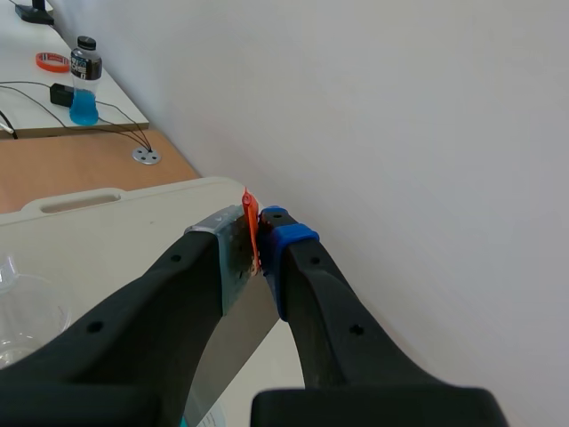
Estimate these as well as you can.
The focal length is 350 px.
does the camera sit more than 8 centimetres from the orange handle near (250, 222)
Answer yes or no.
Yes
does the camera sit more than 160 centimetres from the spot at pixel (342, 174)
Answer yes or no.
No
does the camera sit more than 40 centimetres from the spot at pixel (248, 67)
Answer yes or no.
Yes
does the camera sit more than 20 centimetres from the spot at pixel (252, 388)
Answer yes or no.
Yes
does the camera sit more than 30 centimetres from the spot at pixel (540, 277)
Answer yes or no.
Yes
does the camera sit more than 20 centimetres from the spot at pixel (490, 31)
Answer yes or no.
Yes
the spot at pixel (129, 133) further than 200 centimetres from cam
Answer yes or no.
No
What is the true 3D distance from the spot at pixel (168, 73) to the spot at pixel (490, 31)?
79.7 centimetres
